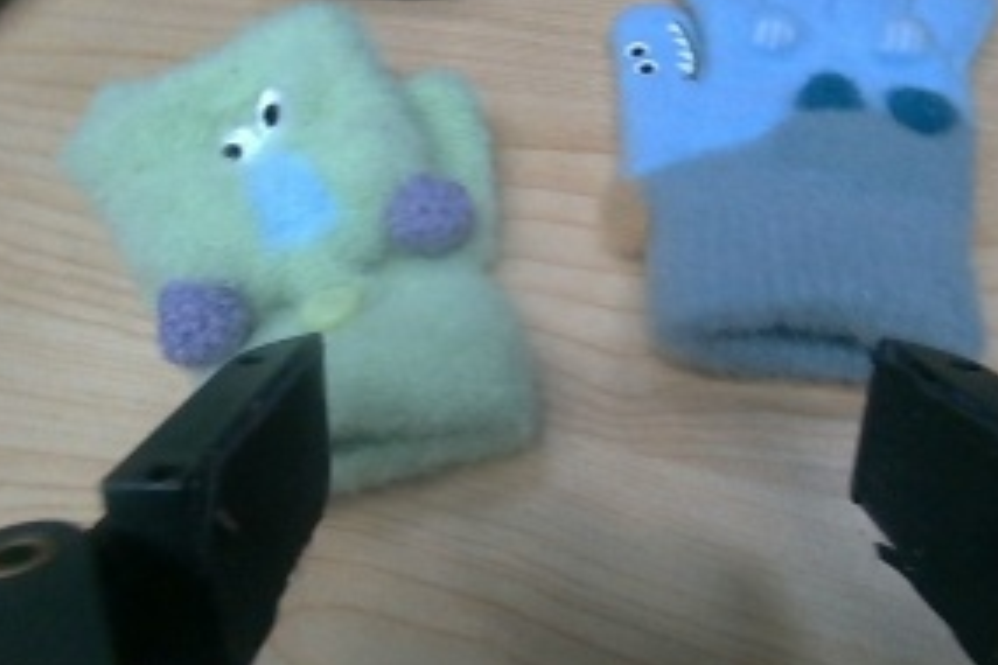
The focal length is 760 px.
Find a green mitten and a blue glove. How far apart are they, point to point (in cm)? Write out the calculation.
Green mitten: at (306, 264), depth ~ 14.0 cm
Blue glove: at (807, 141), depth ~ 15.2 cm
Offset in the image plane ~ 10.0 cm
Depth offset = 15.2 - 14.0 = 1.2 cm
Distance = sqrt(offset in the image plane**2 + depth offset**2) = sqrt(10.0**2 + 1.2**2) = 10.1 cm
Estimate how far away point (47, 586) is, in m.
0.058
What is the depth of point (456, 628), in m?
0.122
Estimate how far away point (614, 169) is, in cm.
16.9
